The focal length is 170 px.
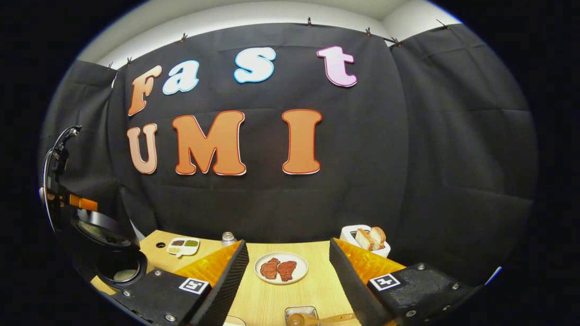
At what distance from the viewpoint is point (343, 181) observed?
2.429 feet

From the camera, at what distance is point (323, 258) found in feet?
1.866

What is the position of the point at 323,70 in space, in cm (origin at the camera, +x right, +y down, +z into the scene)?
(16.1, -50.5, 68.4)

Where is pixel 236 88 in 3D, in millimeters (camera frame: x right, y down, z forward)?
(-236, -381, 662)

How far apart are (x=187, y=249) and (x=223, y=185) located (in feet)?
1.309

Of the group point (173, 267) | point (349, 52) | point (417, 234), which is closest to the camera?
point (173, 267)

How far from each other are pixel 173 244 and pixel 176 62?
1102mm

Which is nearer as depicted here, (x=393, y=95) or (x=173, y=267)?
(x=173, y=267)

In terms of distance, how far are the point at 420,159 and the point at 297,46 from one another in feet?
2.901

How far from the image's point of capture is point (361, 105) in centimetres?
71.7

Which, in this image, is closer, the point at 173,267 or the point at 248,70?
the point at 173,267

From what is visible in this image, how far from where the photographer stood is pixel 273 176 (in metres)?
0.722

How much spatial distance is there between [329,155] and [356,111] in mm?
275

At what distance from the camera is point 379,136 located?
73.4 centimetres

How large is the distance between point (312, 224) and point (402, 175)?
0.556 meters

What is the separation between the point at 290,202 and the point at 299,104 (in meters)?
0.490

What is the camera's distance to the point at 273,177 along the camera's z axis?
0.722 metres

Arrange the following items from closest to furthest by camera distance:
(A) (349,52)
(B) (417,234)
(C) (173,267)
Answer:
(C) (173,267) → (B) (417,234) → (A) (349,52)

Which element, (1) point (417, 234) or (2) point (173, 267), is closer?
(2) point (173, 267)

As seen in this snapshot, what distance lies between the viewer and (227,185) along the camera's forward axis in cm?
71.9

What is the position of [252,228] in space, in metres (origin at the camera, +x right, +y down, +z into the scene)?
(-0.181, 0.360, 0.748)

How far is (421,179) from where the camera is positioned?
63.9cm

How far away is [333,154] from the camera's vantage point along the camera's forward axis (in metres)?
0.727
